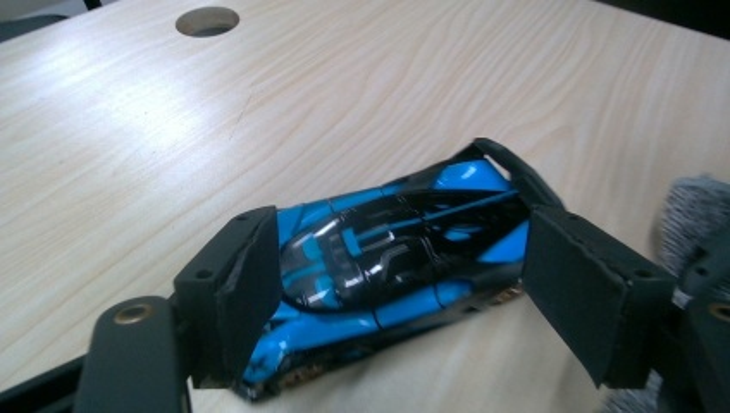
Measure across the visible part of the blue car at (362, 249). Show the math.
Physical size: about 6.2 cm
Edge pixels: (341, 196), (400, 339)
Apparent size = sqrt((400 - 341)^2 + (339 - 196)^2) = 155 px
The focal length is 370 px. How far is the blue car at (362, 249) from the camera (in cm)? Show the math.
Distance = focal length * physical size / apparent size = 370 * 6.2 / 155 = 14.8 cm
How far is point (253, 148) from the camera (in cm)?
21.4
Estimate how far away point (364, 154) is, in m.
0.214
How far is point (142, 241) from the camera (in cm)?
17.5
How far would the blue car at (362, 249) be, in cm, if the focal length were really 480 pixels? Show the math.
Distance = focal length * physical size / apparent size = 480 * 6.2 / 155 = 19.2 cm
